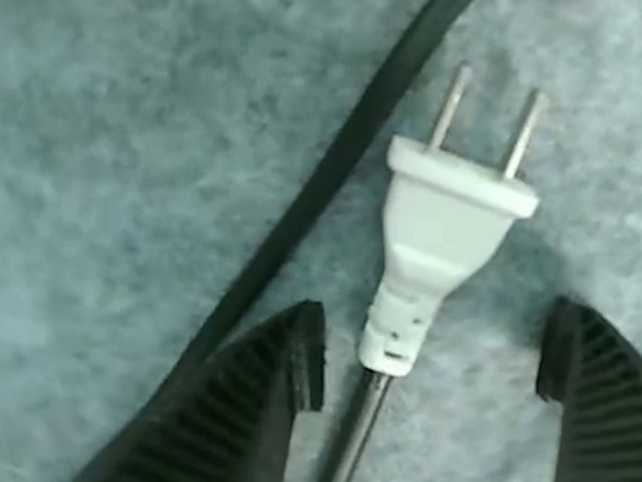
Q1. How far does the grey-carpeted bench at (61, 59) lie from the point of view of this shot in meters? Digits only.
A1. 0.11

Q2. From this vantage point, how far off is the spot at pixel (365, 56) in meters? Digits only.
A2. 0.11

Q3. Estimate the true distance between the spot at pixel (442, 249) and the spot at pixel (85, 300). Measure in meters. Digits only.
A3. 0.06

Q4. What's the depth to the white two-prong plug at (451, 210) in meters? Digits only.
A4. 0.10

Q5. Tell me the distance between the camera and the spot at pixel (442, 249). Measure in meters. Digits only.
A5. 0.10

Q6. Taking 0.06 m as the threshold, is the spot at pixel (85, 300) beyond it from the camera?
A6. yes

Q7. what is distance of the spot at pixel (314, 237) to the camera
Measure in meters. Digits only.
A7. 0.11

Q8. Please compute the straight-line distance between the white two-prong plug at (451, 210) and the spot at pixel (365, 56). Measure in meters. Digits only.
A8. 0.03

